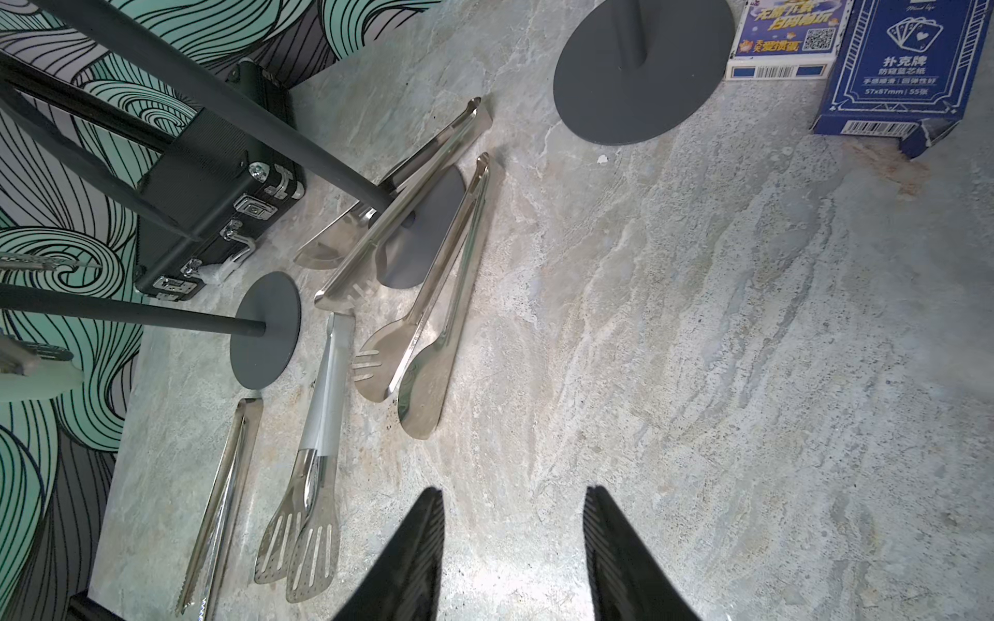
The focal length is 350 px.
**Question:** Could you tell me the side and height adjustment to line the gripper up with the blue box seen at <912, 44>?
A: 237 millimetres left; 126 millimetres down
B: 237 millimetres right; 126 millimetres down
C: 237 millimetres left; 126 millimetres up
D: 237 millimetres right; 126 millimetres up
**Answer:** D: 237 millimetres right; 126 millimetres up

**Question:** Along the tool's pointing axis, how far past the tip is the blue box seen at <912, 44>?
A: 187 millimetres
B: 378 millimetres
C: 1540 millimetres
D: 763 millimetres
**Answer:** A: 187 millimetres

